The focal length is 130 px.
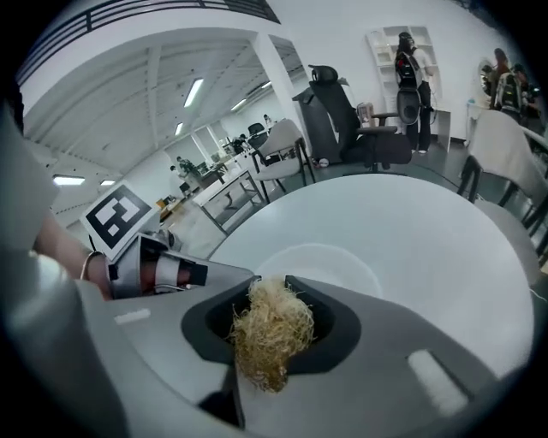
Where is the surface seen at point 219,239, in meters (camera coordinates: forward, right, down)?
(1.785, -0.805, 0.361)

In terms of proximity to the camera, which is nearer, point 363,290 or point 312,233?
point 363,290

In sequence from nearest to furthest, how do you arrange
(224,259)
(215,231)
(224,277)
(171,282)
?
(171,282) < (224,277) < (224,259) < (215,231)

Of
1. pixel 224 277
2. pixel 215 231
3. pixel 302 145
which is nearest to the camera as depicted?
pixel 224 277

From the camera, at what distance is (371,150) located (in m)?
0.657

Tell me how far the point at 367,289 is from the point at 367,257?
0.038m

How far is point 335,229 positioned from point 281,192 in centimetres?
147.7

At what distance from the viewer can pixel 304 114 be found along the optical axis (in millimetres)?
1349

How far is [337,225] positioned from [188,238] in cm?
278.7

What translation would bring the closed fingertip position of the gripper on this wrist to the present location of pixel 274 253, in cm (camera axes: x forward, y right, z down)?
(8.8, 0.6, 0.6)

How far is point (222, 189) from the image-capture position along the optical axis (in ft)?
4.024

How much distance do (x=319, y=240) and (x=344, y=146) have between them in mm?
957

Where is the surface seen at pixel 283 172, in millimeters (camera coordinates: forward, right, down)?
(977, 70, -335)

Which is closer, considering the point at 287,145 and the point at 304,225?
the point at 304,225

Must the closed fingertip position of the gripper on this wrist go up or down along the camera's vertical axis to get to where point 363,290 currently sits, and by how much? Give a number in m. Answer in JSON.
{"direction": "down", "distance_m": 0.025}

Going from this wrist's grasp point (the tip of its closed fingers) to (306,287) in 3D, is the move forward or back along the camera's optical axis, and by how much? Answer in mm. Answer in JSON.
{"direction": "back", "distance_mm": 24}

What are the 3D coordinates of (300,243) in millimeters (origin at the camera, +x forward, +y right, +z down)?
(187, 37, 42)

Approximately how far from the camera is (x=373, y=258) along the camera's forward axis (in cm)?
12.3

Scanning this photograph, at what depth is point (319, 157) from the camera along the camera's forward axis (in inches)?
64.58

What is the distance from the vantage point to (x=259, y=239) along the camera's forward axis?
230mm

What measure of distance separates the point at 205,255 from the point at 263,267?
185.7 cm

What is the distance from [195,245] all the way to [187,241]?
1.433 feet

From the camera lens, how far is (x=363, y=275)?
0.118 metres

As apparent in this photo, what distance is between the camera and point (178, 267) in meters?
0.098

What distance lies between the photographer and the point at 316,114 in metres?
1.268

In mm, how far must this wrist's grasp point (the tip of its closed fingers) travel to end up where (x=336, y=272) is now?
86

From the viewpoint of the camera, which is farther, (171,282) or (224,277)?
(224,277)
